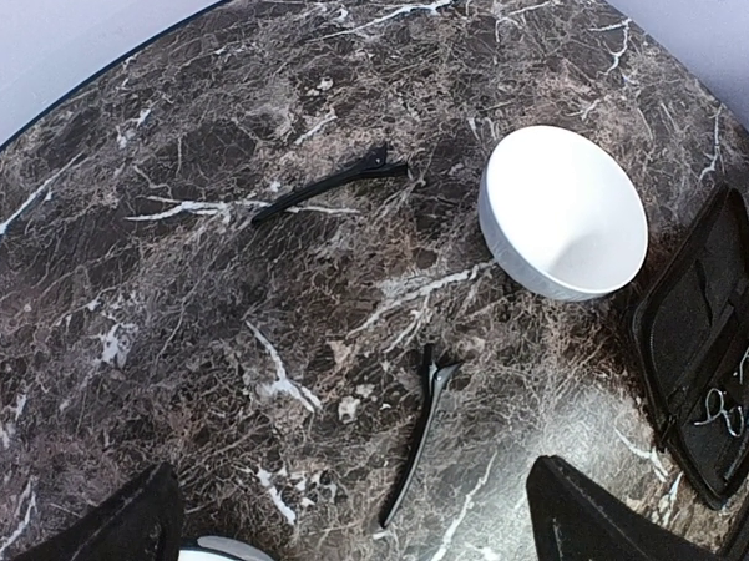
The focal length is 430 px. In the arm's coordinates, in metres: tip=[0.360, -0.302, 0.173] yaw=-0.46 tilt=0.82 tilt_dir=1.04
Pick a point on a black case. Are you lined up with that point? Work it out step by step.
Black case: pixel (694, 323)
Spot straight below the gripper: (335, 458)
Gap right in the picture ~ 0.281 m
Gap up in the picture ~ 0.068 m
Picture right, in the arm's axes = (cos(yaw), sin(yaw)) = (cos(-0.46), sin(-0.46)) = (0.896, -0.444)
Picture up, in the arm's axes = (-sin(yaw), cos(yaw)) = (0.444, 0.896)
Move = gap right * picture right + gap up * picture up = 0.281 * (0.896, -0.444) + 0.068 * (0.444, 0.896) = (0.282, -0.064) m
Target = tip + move = (0.360, -0.302) + (0.282, -0.064) = (0.642, -0.366) m
Length of the move = sqrt(0.282**2 + (-0.064)**2) = 0.289 m
Lined up (within 0.02 m)? 0.289 >= 0.02, so no
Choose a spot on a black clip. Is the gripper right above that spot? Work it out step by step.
Black clip: pixel (373, 167)
Spot straight below the gripper: (335, 458)
Gap right in the picture ~ 0.027 m
Gap up in the picture ~ 0.194 m
Picture right, in the arm's axes = (cos(yaw), sin(yaw)) = (cos(-0.46), sin(-0.46)) = (0.896, -0.444)
Picture up, in the arm's axes = (-sin(yaw), cos(yaw)) = (0.444, 0.896)
Move = gap right * picture right + gap up * picture up = 0.027 * (0.896, -0.444) + 0.194 * (0.444, 0.896) = (0.110, 0.162) m
Target = tip + move = (0.360, -0.302) + (0.110, 0.162) = (0.470, -0.140) m
Length of the move = sqrt(0.110**2 + 0.162**2) = 0.196 m
Lined up (within 0.02 m)? 0.196 >= 0.02, so no
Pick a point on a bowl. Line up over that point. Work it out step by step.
Bowl: pixel (563, 225)
Spot straight below the gripper: (335, 458)
Gap right in the picture ~ 0.165 m
Gap up in the picture ~ 0.149 m
Picture right, in the arm's axes = (cos(yaw), sin(yaw)) = (cos(-0.46), sin(-0.46)) = (0.896, -0.444)
Picture up, in the arm's axes = (-sin(yaw), cos(yaw)) = (0.444, 0.896)
Move = gap right * picture right + gap up * picture up = 0.165 * (0.896, -0.444) + 0.149 * (0.444, 0.896) = (0.214, 0.060) m
Target = tip + move = (0.360, -0.302) + (0.214, 0.060) = (0.574, -0.242) m
Length of the move = sqrt(0.214**2 + 0.060**2) = 0.222 m
Already lined up (within 0.02 m)? 0.222 >= 0.02, so no
